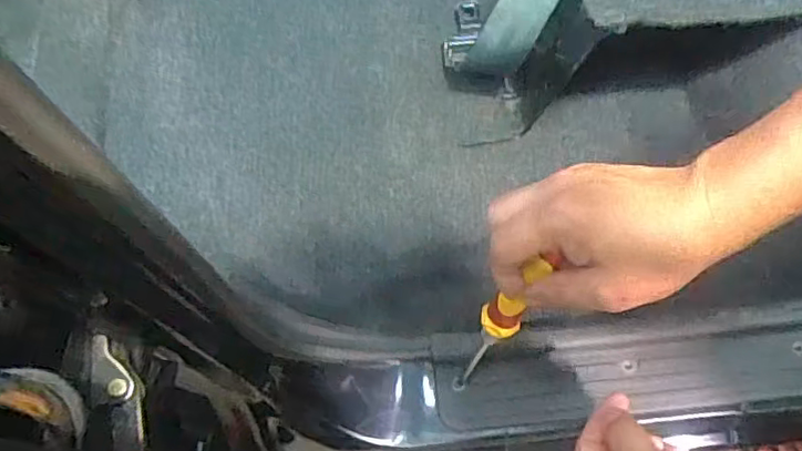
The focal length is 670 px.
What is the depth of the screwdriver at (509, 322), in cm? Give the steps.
Edges: (561, 259), (457, 388)
True size across the line of sight ≈ 12.3 cm
Size in pixels = √((561 − 457)² + (388 − 259)²) = 166 px
Depth = focal length × true size / size in pixels = 670 × 12.3 / 166 = 49.6 cm
